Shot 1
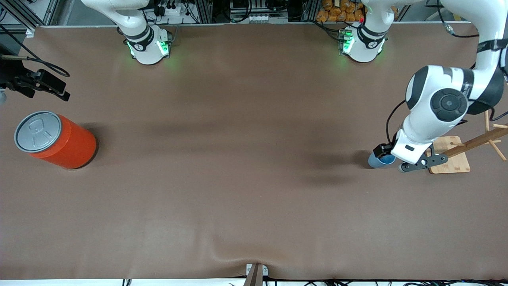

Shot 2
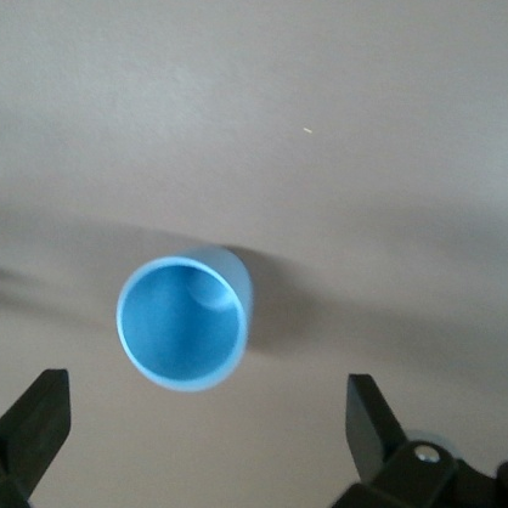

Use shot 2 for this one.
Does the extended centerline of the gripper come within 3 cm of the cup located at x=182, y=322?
No.
